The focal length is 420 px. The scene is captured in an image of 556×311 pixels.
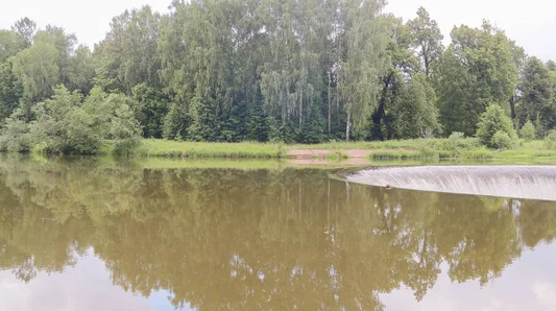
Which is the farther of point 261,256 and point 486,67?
point 486,67

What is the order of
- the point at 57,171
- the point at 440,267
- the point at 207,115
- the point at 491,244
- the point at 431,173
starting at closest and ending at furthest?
the point at 440,267
the point at 491,244
the point at 431,173
the point at 57,171
the point at 207,115

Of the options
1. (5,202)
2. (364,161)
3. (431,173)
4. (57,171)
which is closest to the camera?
(5,202)

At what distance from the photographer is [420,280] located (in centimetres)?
723

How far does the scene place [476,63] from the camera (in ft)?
125

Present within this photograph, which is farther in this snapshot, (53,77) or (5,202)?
(53,77)

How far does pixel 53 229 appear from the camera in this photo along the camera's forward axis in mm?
9732

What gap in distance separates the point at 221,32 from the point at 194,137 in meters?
9.20

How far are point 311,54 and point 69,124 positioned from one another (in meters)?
19.5

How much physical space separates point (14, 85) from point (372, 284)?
156 ft

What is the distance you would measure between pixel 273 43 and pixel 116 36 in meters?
20.8

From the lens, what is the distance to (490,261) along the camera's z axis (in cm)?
816

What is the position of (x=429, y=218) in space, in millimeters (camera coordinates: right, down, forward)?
(4135, 1726, 11557)

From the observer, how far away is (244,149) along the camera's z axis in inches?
1218

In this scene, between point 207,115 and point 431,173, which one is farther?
point 207,115

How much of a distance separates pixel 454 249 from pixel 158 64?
38.1 metres

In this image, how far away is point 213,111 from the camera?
122 ft

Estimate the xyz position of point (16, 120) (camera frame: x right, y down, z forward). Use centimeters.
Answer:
(-2429, -324, 3884)

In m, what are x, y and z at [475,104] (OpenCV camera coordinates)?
(17.91, -4.60, 38.40)

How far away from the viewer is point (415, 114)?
119 ft

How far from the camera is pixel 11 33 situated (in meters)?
49.0

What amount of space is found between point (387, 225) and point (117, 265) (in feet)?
21.7

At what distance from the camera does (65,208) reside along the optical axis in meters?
12.2
